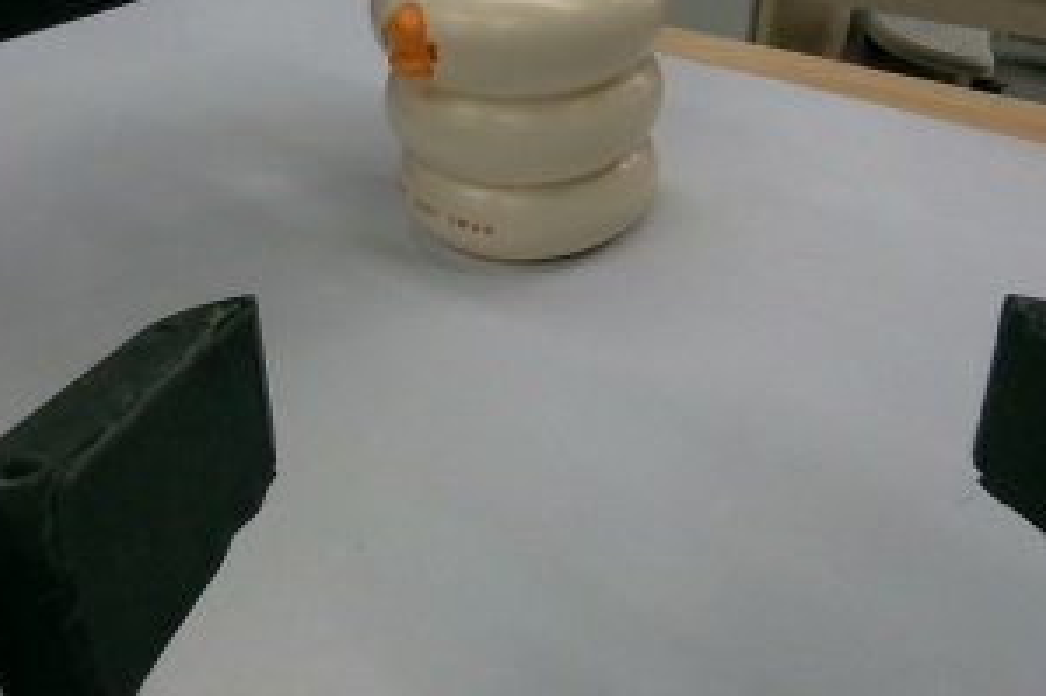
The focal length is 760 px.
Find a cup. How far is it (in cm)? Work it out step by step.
Position in the image: (523, 99)
Edge pixels: (389, 121), (658, 77)
Size in the image = √((658 − 389)² + (121 − 77)²) = 273 px
True size ≈ 9.5 cm
Depth = focal length × true size ÷ size in the image = 760 × 9.5 ÷ 273 = 26.4 cm
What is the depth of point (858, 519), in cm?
19.5
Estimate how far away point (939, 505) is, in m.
0.197
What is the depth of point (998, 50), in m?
1.912
